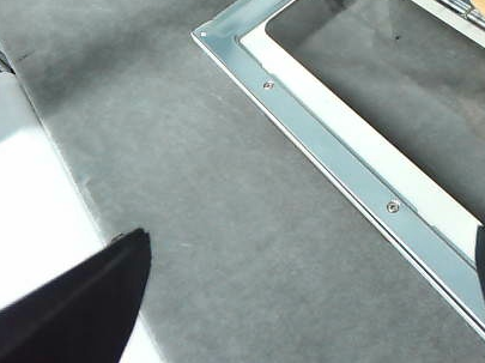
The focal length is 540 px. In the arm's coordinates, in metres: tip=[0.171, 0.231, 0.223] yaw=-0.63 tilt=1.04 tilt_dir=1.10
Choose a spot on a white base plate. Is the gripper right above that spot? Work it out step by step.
White base plate: at (4, 225)
Going straight down, the gripper lands: below the image
Gap right in the image ≈ -0.279 m
Gap up in the image ≈ 0.122 m
Image right, in the arm's axes = (cos(yaw), sin(yaw)) = (cos(-0.63), sin(-0.63)) = (0.808, -0.589)
Image up, in the arm's axes = (-sin(yaw), cos(yaw)) = (0.589, 0.808)
Move = gap right * image right + gap up * image up = -0.279 * (0.808, -0.589) + 0.122 * (0.589, 0.808) = (-0.154, 0.263) m
New position = tip + move = (0.171, 0.231) + (-0.154, 0.263) = (0.017, 0.494) m
Length of the move = sqrt((-0.154)^2 + 0.263^2) = 0.305 m
Lined up (within 0.02 m)? 0.305 >= 0.02, so no
